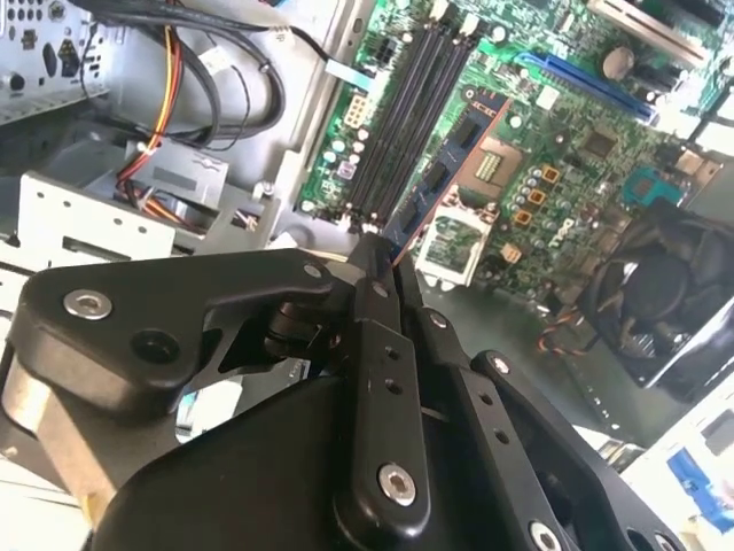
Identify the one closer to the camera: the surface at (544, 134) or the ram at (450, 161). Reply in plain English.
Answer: Of the surface at (544, 134) and the ram at (450, 161), the shallower in depth is the ram at (450, 161).
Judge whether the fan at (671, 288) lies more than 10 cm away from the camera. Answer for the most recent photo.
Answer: yep
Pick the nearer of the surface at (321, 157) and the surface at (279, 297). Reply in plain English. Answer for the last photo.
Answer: Of the surface at (321, 157) and the surface at (279, 297), the camera is closer to the surface at (279, 297).
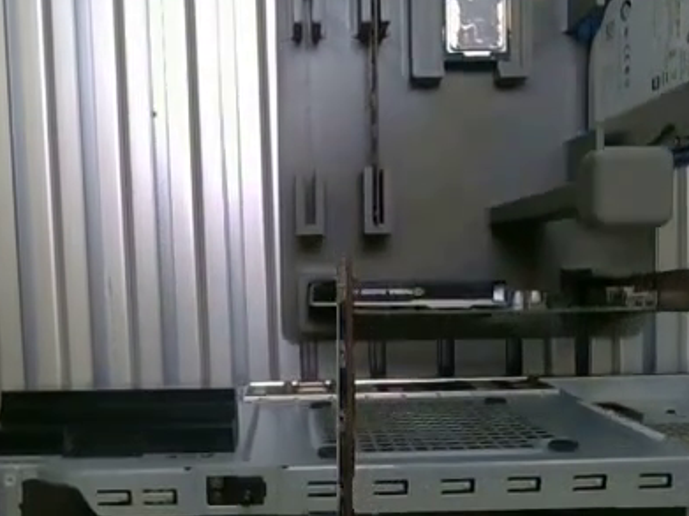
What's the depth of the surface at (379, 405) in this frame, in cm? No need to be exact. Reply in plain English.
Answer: The distance from the camera to the surface at (379, 405) is 32 cm.
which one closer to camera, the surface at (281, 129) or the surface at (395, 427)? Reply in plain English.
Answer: In this photo, of the surface at (281, 129) and the surface at (395, 427), the one closer to the camera is the surface at (395, 427).
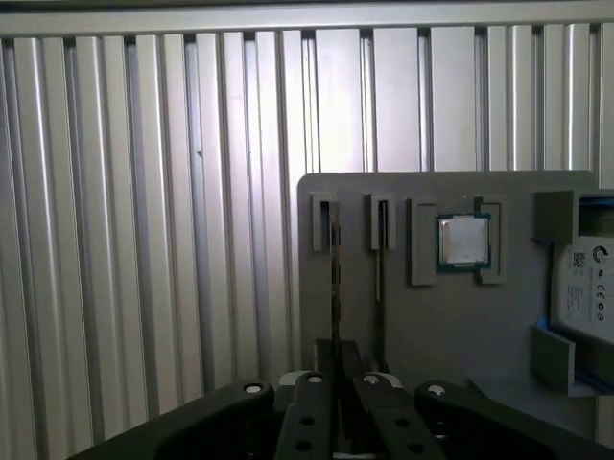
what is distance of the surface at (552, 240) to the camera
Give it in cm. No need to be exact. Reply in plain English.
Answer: The estimated depth of the surface at (552, 240) from the camera is 24 cm.
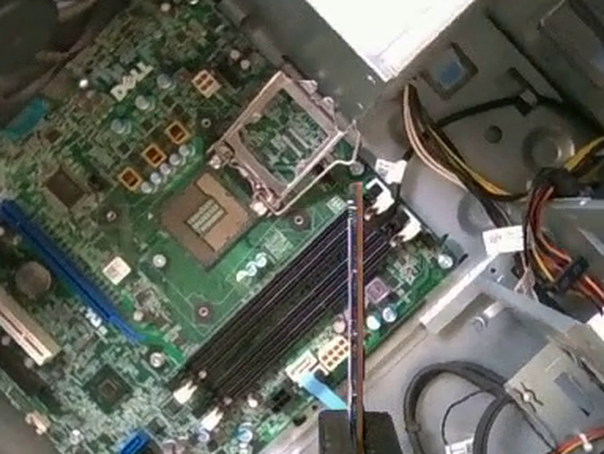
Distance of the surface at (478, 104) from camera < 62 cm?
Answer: yep
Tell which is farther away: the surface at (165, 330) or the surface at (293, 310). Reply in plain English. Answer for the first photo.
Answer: Looking at the surface at (165, 330) and the surface at (293, 310), the one further back is the surface at (293, 310).
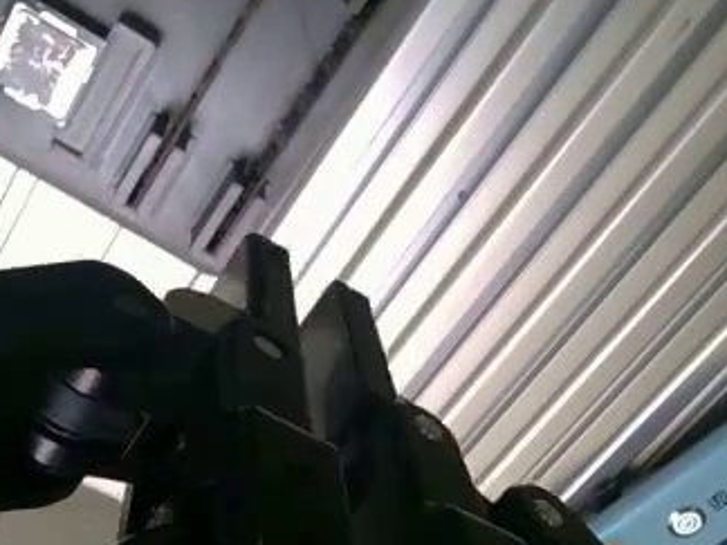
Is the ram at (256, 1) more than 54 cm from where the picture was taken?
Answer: nope
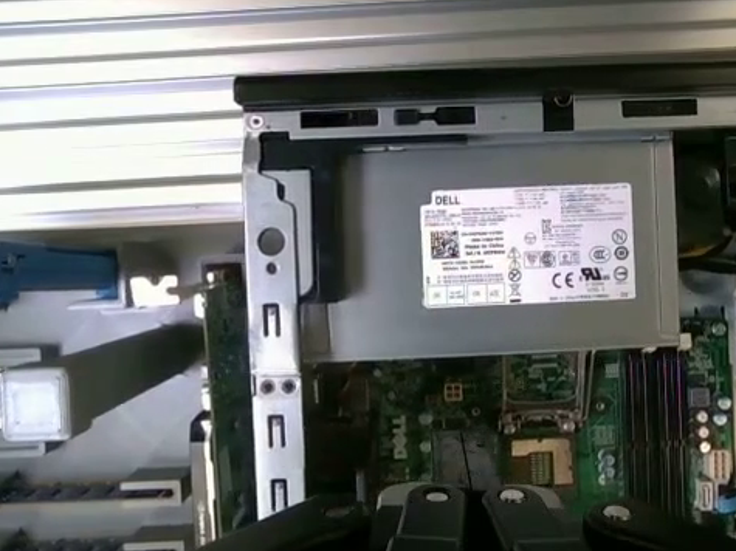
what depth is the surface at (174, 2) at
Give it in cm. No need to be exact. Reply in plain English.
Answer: The estimated depth of the surface at (174, 2) from the camera is 38 cm.
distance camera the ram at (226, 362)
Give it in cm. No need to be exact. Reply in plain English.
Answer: The ram at (226, 362) is at a depth of 32 cm.
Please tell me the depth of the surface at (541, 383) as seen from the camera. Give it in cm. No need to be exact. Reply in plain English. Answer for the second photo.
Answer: The distance between the lens and the surface at (541, 383) is 38 cm.
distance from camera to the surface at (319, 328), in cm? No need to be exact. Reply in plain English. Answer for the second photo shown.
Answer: The distance between the lens and the surface at (319, 328) is 35 cm.
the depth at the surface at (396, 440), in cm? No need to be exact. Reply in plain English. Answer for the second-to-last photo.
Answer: Seen from the camera, the surface at (396, 440) lies at a depth of 12 cm.
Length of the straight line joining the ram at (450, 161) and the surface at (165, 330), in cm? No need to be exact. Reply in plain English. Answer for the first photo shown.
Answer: The distance separating the ram at (450, 161) and the surface at (165, 330) is roughly 10 cm.
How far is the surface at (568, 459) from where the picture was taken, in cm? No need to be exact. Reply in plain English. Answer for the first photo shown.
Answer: The surface at (568, 459) lies at roughly 9 cm from the camera.
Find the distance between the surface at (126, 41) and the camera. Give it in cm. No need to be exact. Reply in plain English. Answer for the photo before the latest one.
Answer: From the lens, the surface at (126, 41) is about 32 cm away.
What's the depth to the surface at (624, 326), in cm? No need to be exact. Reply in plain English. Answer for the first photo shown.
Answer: The depth of the surface at (624, 326) is 29 cm.
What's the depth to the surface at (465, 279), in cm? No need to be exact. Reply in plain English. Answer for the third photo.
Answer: The depth of the surface at (465, 279) is 25 cm.
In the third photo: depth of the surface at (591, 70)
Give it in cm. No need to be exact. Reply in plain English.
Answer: The surface at (591, 70) sits 26 cm from the camera.
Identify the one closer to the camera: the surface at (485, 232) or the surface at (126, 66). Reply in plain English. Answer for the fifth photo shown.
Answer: Between the surface at (485, 232) and the surface at (126, 66), the one more in the foreground is the surface at (126, 66).
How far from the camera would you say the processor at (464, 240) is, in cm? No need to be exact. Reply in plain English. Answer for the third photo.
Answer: The camera sees the processor at (464, 240) at a depth of 24 cm.
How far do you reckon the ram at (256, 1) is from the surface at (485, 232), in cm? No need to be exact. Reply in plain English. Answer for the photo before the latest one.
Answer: From the ram at (256, 1) to the surface at (485, 232) it is 14 cm.
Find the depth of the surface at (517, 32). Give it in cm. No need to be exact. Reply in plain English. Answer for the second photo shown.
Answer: The distance between the lens and the surface at (517, 32) is 39 cm.
